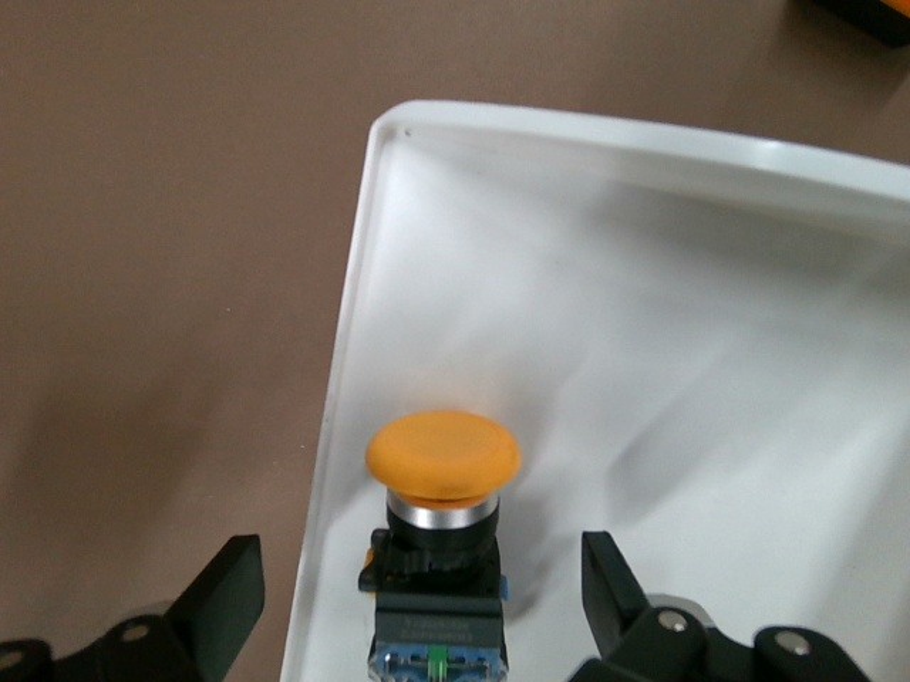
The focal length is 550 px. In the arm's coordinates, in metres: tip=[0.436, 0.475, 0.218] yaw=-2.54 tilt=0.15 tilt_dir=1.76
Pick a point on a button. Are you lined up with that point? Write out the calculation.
Button: at (442, 500)
Going straight down, the gripper lands at: (422, 543)
Offset right in the picture ≈ 0.007 m
Offset up in the picture ≈ 0.018 m
Picture right, in the arm's axes = (cos(yaw), sin(yaw)) = (cos(-2.54), sin(-2.54)) = (-0.824, -0.566)
Picture up, in the arm's axes = (-sin(yaw), cos(yaw)) = (0.566, -0.824)
Move = offset right × picture right + offset up × picture up = 0.007 × (-0.824, -0.566) + 0.018 × (0.566, -0.824) = (0.004, -0.019) m
New position = tip + move = (0.436, 0.475) + (0.004, -0.019) = (0.440, 0.456) m
Length of the move = √(0.004² + (-0.019)²) = 0.019 m
Lined up (within 0.02 m)? 0.019 < 0.02, so yes
